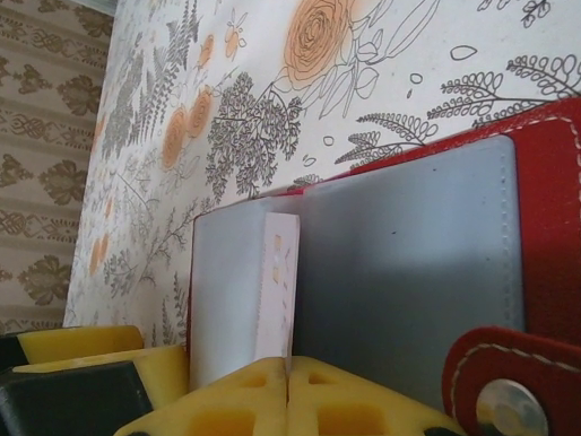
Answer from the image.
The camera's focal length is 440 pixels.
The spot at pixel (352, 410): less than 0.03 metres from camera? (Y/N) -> N
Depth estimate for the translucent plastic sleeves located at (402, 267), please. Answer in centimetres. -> 9.5 centimetres
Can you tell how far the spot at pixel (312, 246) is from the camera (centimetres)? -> 12.3 centimetres
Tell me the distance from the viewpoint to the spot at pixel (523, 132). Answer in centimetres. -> 7.8 centimetres
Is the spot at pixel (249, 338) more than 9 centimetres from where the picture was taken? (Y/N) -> Y
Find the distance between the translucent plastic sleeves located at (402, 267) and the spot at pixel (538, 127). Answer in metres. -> 0.037 metres
